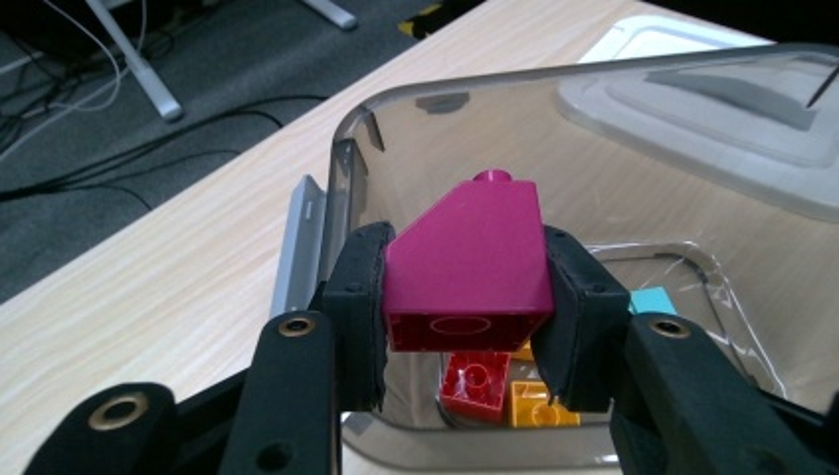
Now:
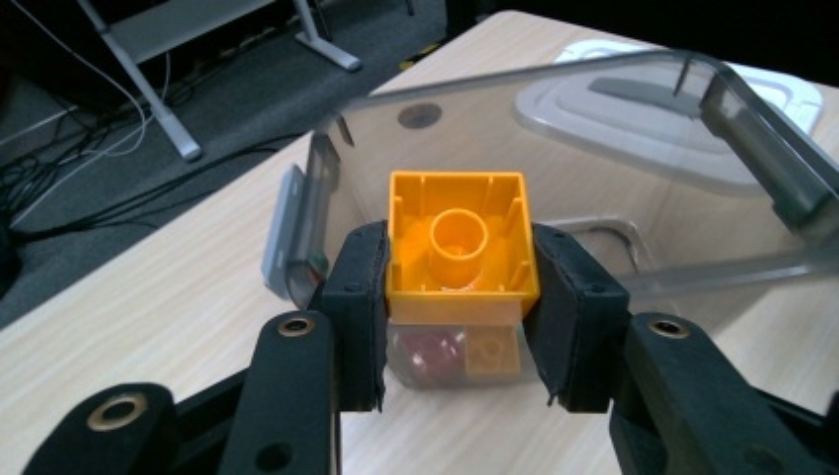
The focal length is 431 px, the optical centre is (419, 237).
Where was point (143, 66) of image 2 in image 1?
[116, 12]
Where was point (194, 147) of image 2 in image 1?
[175, 106]
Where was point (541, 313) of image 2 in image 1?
on the gripper
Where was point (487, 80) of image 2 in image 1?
[568, 72]
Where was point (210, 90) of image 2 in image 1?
[192, 42]
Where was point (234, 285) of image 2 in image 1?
[223, 303]
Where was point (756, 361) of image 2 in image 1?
out of view
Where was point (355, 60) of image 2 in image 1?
[350, 17]
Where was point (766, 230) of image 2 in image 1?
out of view
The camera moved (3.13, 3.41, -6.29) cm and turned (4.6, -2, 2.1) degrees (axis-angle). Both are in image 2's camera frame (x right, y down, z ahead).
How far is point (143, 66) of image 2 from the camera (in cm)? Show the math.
In image 1: (116, 12)
Lens distortion: small
Without the rotation = (116, 12) rotated by (-4.6, 2, -2.1) degrees = (141, 69)
Disparity in y = 69 - 66 = 3 px, too small to triangulate
Depth ≈ 187.1 cm
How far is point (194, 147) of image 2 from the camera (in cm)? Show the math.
In image 1: (175, 106)
Lens distortion: small
Without the rotation = (175, 106) rotated by (-4.6, 2, -2.1) degrees = (195, 153)
Disparity in y = 153 - 147 = 6 px, too small to triangulate
Depth ≈ 160.1 cm
